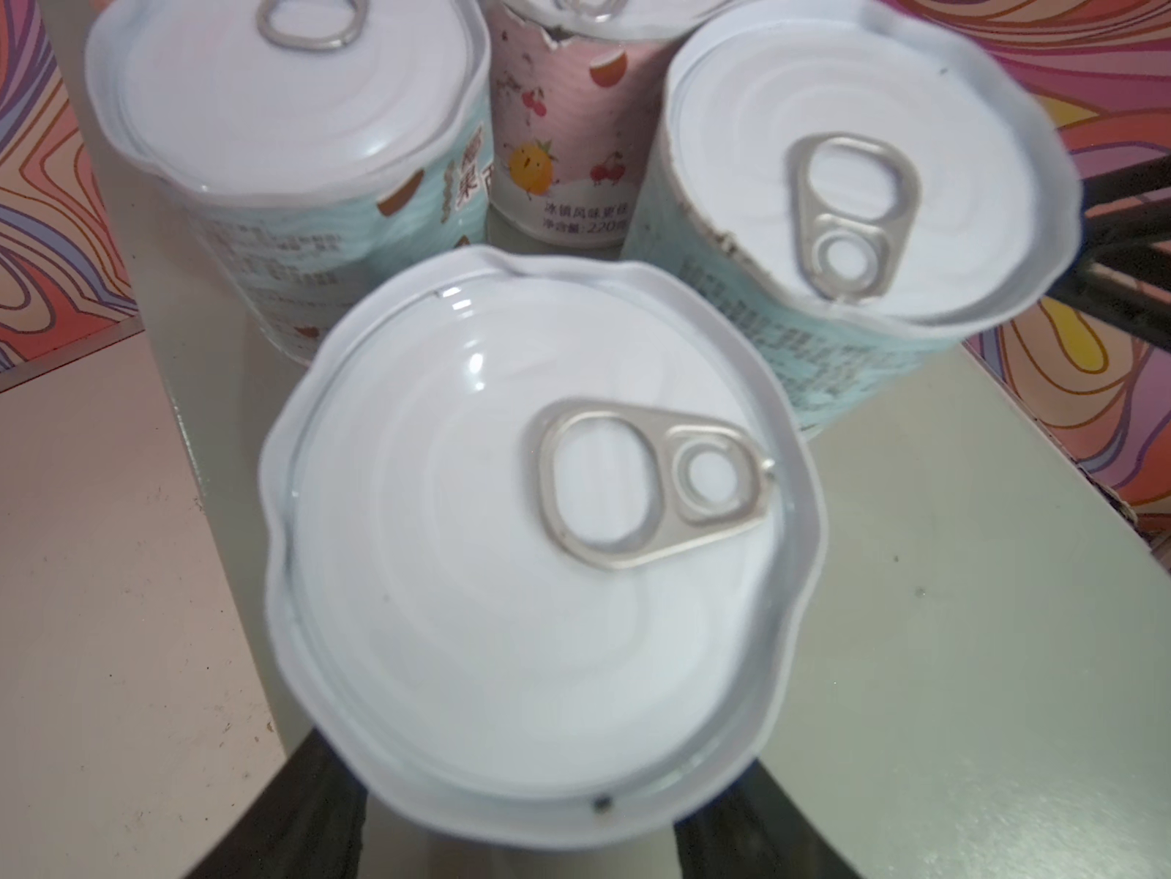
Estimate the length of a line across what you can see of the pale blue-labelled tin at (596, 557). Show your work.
Real size: about 7.1 cm
Edges: (268, 523), (814, 581)
Apparent size = sqrt((814 - 268)^2 + (581 - 523)^2) = 549 px
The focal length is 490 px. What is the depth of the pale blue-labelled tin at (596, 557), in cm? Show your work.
Depth = focal length * real size / apparent size = 490 * 7.1 / 549 = 6.3 cm
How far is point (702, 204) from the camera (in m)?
0.086
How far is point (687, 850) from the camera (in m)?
0.076
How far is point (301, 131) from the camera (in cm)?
9.1
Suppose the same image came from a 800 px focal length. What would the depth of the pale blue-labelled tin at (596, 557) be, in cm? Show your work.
Depth = focal length * real size / apparent size = 800 * 7.1 / 549 = 10.3 cm
